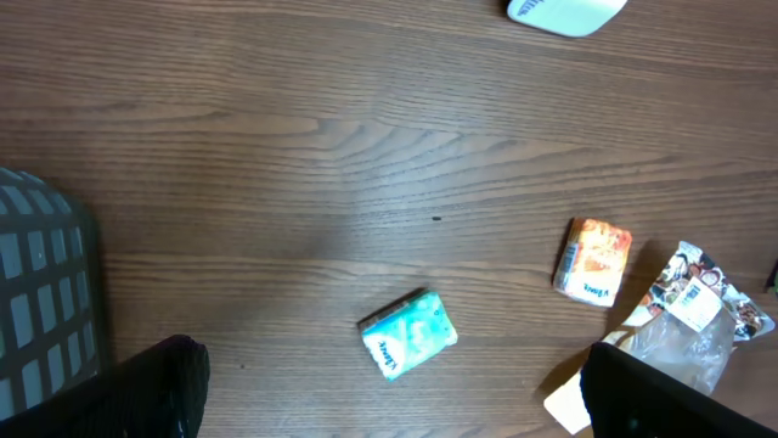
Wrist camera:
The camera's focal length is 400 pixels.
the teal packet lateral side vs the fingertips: right
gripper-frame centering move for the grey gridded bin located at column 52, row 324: left: 20 centimetres; down: 9 centimetres
